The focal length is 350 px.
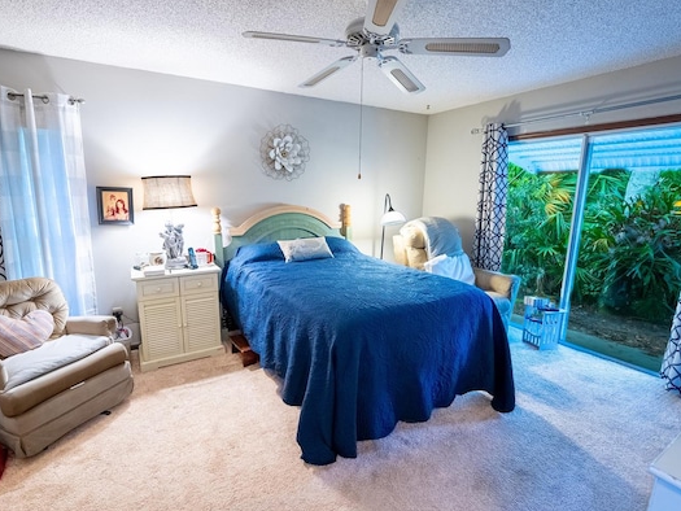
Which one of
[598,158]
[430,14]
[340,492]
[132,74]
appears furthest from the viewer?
[598,158]

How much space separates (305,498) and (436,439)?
897 millimetres

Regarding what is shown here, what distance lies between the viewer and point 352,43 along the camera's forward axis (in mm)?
1905

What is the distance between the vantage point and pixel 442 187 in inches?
186

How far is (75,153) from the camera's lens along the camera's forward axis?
2637mm

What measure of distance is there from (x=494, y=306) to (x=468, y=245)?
2106 millimetres

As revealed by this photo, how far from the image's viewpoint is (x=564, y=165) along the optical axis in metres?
3.65

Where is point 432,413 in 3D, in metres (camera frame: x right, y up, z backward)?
(0.61, -1.07, -2.43)

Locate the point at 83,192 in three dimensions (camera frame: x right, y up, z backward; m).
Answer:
(-2.11, 0.51, -2.70)

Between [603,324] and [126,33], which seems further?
[603,324]

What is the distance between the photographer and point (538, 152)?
3.87 meters

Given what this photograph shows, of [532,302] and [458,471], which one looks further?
[532,302]

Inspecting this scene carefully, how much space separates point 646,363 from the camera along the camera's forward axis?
328 centimetres

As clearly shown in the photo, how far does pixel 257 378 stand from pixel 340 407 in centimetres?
114

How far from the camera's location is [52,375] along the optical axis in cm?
187

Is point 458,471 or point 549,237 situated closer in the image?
point 458,471

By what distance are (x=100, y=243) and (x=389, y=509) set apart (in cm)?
298

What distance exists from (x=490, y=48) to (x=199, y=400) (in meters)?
2.79

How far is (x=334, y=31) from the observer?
7.43ft

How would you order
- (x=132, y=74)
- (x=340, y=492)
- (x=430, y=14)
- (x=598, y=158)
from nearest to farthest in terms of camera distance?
(x=340, y=492)
(x=430, y=14)
(x=132, y=74)
(x=598, y=158)

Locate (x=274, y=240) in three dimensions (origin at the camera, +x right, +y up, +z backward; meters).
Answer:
(-0.73, 0.16, -3.72)

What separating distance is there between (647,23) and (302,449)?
10.7 feet

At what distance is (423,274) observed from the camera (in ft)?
9.56
